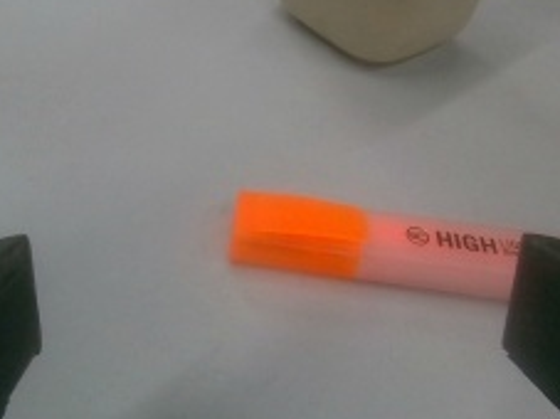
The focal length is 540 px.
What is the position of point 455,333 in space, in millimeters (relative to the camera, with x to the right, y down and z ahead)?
(52, 38, 168)

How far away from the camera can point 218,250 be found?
0.172 meters

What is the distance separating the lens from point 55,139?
19.3 centimetres

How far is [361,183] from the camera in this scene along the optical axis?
20.6 cm

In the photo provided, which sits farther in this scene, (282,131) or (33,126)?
(282,131)

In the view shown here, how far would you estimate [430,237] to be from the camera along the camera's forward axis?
0.568 ft

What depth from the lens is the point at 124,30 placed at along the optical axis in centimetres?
25.1

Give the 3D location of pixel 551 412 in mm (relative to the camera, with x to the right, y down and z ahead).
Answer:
(75, 57, 156)

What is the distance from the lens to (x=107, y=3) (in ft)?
0.872

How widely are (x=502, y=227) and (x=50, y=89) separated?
183mm

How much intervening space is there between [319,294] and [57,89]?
0.136 meters

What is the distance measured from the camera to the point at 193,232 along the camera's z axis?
175 millimetres

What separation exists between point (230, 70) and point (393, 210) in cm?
10.0

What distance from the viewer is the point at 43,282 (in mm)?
151

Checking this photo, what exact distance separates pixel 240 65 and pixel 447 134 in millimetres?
96

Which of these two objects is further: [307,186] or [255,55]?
[255,55]

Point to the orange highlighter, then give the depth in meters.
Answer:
[371, 247], 0.167 meters
